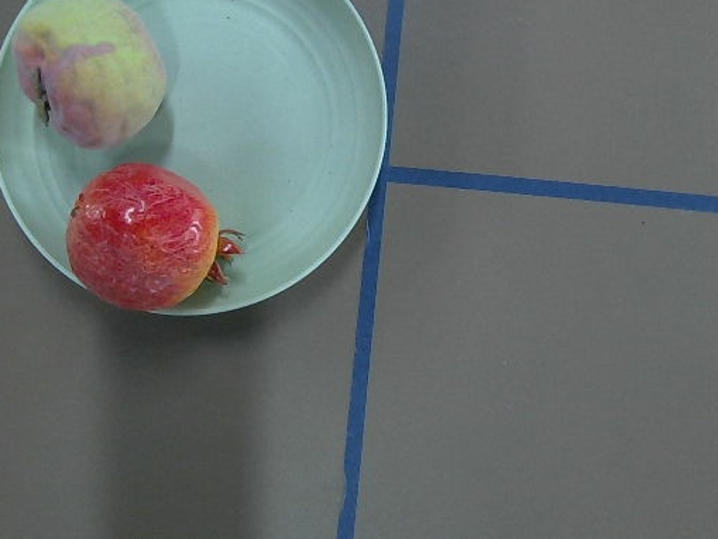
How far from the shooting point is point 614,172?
0.413 m

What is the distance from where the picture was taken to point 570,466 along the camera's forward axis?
0.410 m

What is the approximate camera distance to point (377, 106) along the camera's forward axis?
38.0cm

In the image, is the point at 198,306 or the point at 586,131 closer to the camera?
the point at 198,306

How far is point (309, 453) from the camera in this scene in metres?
0.401

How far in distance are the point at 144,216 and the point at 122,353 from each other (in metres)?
0.115

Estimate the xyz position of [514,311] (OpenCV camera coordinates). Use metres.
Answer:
(0.096, 0.026, 0.409)

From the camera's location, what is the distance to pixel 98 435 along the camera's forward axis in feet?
1.293

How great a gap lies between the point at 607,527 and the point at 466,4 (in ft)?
1.103

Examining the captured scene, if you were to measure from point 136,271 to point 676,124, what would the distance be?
0.339 m

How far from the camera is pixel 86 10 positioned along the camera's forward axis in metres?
0.324

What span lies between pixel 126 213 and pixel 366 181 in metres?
0.136

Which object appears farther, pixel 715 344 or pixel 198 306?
pixel 715 344

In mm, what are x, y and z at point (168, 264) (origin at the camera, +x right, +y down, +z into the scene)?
(-97, -3, 327)

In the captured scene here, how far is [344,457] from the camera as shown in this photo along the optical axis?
15.85 inches

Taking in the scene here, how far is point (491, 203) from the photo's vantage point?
1.341 ft

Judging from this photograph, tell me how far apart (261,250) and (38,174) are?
14.0cm

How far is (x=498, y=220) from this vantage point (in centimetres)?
40.9

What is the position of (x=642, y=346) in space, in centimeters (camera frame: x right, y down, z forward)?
(17.6, 4.7, 41.4)

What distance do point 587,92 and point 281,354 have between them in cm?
25.3
